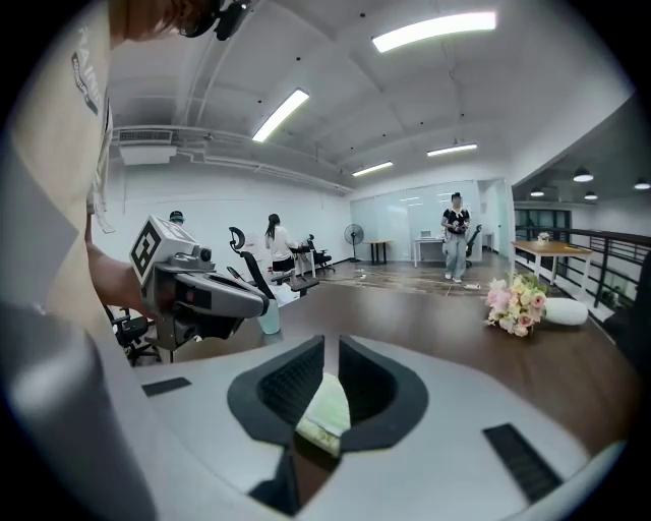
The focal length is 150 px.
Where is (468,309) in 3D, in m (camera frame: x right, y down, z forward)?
(0.480, 0.172, 0.406)

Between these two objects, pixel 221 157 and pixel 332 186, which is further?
pixel 332 186

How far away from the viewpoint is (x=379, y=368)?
2.50 inches

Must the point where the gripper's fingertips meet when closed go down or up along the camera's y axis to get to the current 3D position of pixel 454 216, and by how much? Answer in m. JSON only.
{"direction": "up", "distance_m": 0.867}

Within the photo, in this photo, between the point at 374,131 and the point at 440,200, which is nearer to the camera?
the point at 374,131

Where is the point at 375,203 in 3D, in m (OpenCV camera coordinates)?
(1.664, -2.027, 5.134)

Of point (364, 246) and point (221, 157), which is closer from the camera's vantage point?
point (221, 157)

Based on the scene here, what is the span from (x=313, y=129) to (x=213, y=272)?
4.09m

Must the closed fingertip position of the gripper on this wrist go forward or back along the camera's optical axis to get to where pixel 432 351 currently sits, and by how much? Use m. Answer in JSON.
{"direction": "forward", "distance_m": 0.185}

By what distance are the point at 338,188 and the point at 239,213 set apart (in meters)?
3.61

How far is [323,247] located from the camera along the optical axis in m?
4.93

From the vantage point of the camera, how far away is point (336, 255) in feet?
17.65

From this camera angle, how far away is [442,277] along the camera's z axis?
109.90 inches

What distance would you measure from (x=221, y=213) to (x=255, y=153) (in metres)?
1.58

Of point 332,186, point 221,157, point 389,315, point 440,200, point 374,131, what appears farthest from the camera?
point 332,186

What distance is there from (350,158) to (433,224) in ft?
10.63

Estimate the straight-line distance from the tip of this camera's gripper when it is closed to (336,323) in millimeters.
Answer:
423

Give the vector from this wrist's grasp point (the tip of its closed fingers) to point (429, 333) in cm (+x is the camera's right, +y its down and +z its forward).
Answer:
(28.8, 15.1, 25.2)

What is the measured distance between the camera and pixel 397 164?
432.5cm

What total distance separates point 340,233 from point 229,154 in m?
4.13

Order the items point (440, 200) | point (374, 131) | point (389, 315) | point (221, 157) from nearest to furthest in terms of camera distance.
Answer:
point (389, 315) → point (221, 157) → point (374, 131) → point (440, 200)

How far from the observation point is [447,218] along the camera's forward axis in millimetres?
2451

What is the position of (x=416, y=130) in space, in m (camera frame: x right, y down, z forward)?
(2.181, -3.225, 2.830)

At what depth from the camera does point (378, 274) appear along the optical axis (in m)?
3.77

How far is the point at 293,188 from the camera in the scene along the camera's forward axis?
4.08 meters

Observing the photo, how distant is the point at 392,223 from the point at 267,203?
3885 mm

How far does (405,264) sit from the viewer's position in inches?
172.54
